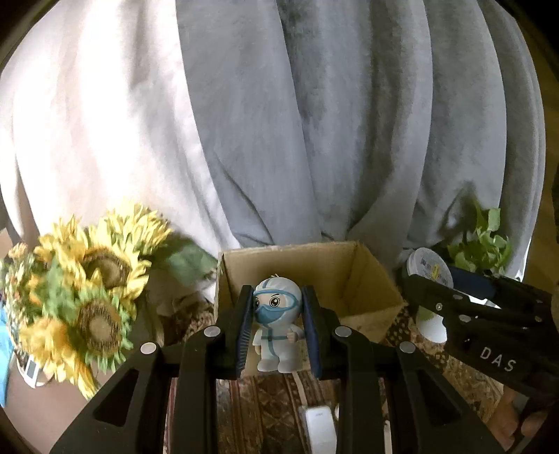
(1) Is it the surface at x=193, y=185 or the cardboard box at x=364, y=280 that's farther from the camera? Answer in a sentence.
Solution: That's the cardboard box at x=364, y=280.
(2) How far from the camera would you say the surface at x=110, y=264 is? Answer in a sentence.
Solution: The depth is 179 mm.
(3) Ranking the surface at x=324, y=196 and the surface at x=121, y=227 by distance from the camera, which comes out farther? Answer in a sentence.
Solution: My answer is the surface at x=324, y=196.
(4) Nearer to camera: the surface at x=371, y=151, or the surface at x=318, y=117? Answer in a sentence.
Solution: It's the surface at x=318, y=117.
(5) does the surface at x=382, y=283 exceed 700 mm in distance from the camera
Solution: No
